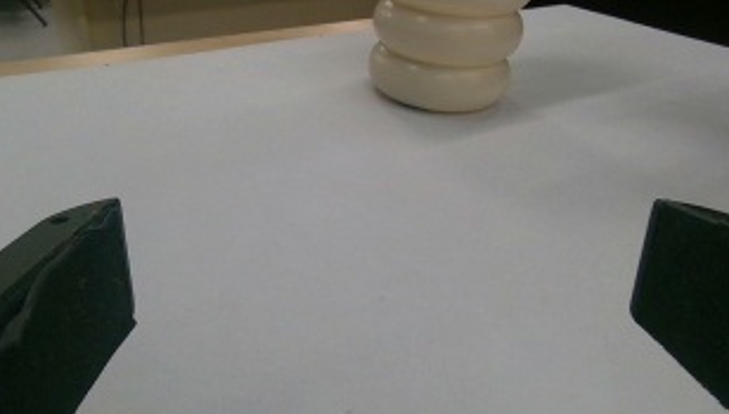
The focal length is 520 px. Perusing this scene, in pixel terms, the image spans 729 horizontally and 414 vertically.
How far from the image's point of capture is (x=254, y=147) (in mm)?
298

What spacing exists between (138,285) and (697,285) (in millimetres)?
183

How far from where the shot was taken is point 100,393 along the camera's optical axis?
156mm

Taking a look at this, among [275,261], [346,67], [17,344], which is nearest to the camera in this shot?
[17,344]

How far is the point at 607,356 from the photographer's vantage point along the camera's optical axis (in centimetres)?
19.4

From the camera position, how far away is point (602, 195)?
0.960ft

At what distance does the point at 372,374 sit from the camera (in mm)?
175

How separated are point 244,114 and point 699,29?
0.757 metres

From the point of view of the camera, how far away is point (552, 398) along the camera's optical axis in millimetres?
175

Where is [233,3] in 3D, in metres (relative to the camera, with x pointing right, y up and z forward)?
(-0.407, 0.629, 1.560)

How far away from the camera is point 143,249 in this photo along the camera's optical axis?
215mm

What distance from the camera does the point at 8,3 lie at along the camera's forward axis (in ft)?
9.716

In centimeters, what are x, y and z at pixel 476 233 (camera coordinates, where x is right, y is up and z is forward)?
(5.3, -1.2, 25.0)

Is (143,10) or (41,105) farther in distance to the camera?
(143,10)

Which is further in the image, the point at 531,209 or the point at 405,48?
the point at 405,48

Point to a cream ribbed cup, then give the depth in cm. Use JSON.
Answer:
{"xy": [443, 29], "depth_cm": 33.1}

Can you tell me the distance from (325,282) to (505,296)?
2.91 inches

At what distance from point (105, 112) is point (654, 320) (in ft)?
1.068
